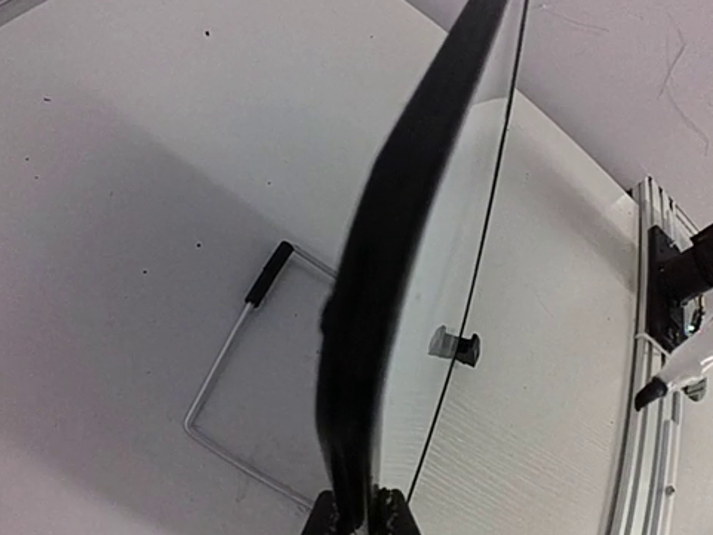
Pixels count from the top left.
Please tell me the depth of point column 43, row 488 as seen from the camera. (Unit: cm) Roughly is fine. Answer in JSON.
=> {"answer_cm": 22}
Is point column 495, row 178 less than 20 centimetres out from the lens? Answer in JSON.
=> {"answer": false}
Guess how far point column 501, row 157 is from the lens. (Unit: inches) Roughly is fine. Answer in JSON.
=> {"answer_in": 22}
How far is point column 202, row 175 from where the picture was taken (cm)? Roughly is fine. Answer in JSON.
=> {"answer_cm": 36}
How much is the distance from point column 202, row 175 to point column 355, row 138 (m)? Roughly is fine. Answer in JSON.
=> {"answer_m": 0.15}
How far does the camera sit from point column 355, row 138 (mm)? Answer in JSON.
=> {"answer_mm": 452}
